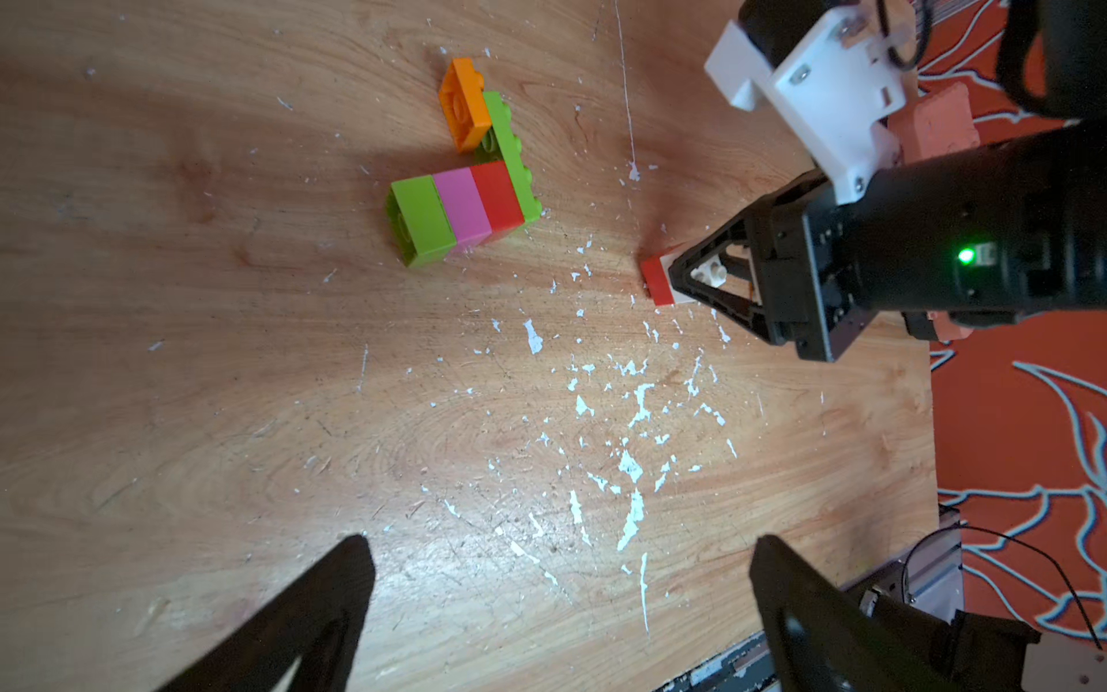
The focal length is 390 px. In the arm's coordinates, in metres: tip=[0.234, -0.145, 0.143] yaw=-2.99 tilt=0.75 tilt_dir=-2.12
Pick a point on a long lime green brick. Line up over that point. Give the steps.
Long lime green brick: at (501, 147)
Spot straight below the gripper: (433, 455)
Offset right in the picture ≈ 0.023 m
Offset up in the picture ≈ 0.148 m
Picture right, in the arm's axes = (cos(yaw), sin(yaw)) = (cos(-2.99), sin(-2.99)) = (-0.989, -0.151)
Picture up, in the arm's axes = (-sin(yaw), cos(yaw)) = (0.151, -0.989)
Move = offset right * picture right + offset up * picture up = 0.023 * (-0.989, -0.151) + 0.148 * (0.151, -0.989) = (0.000, -0.150) m
Target = tip + move = (0.234, -0.145) + (0.000, -0.150) = (0.234, -0.295) m
Distance to move = sqrt(0.000^2 + (-0.150)^2) = 0.150 m
Lined up before moving (within 0.02 m)? 0.150 >= 0.02, so no
